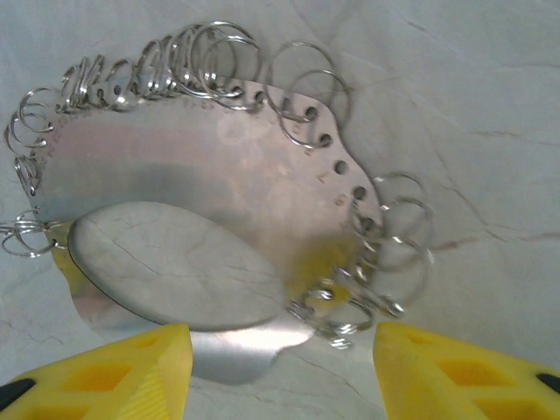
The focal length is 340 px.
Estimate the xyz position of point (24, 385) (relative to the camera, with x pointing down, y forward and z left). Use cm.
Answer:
(3.2, 6.3, 4.7)

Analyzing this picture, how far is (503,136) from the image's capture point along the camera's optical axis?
0.288ft

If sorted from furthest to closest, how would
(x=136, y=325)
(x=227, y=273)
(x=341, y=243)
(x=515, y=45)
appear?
(x=136, y=325), (x=227, y=273), (x=341, y=243), (x=515, y=45)

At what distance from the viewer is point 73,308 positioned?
0.580 ft

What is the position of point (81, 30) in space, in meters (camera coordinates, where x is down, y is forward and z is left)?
(-0.081, 0.153, 0.087)

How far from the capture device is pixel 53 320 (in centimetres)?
18.6

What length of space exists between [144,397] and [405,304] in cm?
7.5

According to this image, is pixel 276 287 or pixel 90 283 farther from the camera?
pixel 90 283

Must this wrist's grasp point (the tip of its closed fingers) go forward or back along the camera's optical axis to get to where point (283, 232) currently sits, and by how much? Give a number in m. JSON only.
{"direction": "forward", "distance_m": 0.026}

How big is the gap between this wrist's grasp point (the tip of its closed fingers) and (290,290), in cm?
2.8

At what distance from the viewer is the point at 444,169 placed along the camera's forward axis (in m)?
0.094

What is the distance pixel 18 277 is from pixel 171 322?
0.380 ft

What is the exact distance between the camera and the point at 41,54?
0.167m

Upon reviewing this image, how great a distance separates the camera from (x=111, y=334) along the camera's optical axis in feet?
0.539

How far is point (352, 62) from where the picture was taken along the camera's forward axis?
0.103m

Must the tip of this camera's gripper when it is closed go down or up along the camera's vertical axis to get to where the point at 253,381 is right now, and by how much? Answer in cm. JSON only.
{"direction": "down", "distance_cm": 3.0}

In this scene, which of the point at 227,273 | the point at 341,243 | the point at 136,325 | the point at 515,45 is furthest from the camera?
the point at 136,325

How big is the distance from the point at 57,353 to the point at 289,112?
0.183m

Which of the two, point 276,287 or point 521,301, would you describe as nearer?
point 521,301

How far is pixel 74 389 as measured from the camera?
65 mm

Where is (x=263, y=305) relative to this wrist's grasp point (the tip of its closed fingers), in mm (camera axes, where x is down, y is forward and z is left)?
(-1, 32, 6)

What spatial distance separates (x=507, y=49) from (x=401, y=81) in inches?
1.01

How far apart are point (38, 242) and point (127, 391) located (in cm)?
16.1

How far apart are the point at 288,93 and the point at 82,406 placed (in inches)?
3.82

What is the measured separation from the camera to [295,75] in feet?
0.363

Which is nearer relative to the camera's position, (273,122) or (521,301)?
(521,301)

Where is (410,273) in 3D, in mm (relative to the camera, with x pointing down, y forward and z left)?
(18, 101, -40)
